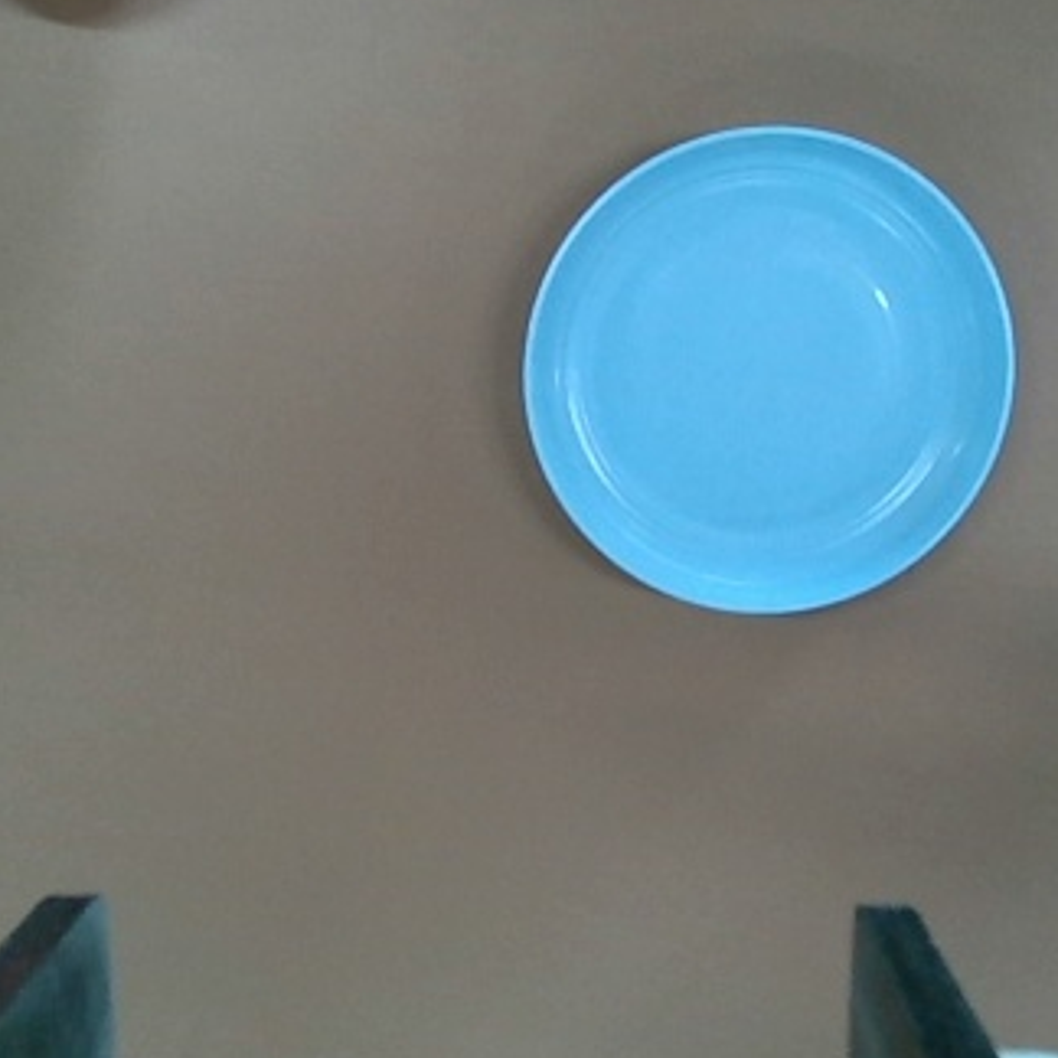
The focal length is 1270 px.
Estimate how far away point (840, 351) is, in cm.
53.1
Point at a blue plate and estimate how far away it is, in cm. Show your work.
Location: (765, 373)
Opposite edges: (524, 370), (1017, 370)
Size in pixels = 1017 − 524 = 493 px
Actual size ≈ 20.2 cm
Distance = focal length × actual size / size in pixels = 1270 × 20.2 / 493 = 52.0 cm
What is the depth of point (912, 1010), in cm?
12.3
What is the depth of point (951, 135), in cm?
52.0
